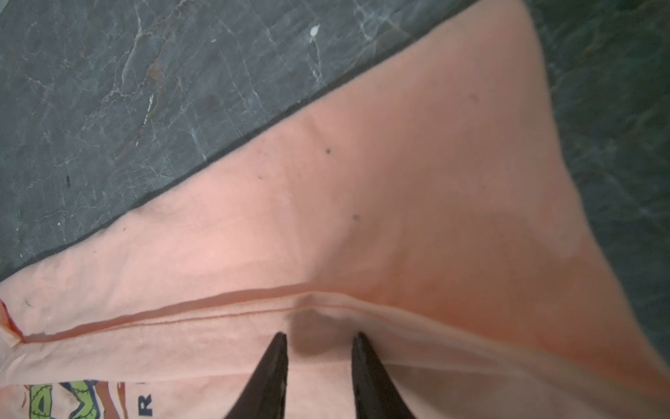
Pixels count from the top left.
the peach cloth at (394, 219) distance from fingertips	6 centimetres
